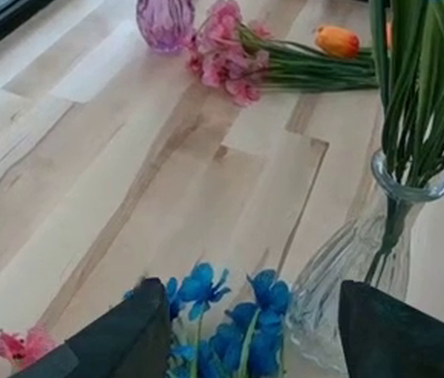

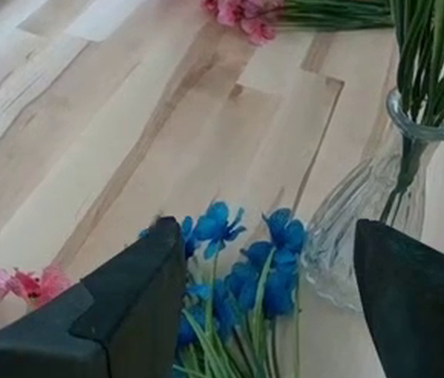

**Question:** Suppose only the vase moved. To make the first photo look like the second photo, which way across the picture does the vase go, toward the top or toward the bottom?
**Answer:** Toward the top

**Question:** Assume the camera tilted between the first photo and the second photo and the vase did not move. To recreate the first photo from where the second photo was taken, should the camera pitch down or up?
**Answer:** Up

